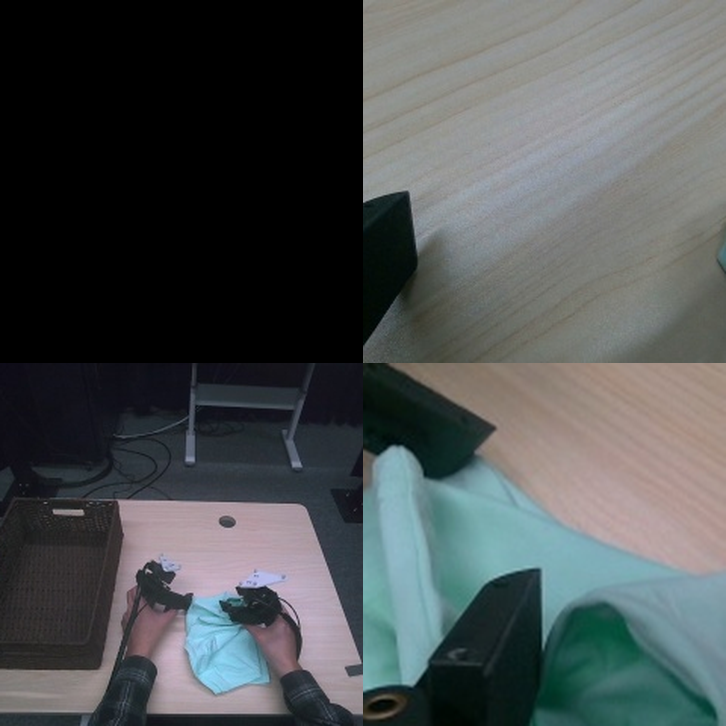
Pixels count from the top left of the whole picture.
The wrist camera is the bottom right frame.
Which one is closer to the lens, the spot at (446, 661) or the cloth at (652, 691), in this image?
The spot at (446, 661)

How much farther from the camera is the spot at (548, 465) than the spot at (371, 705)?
Around 109 mm

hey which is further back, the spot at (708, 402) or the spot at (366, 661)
The spot at (708, 402)

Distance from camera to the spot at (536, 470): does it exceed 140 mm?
Yes

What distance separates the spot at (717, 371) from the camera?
Around 198 mm

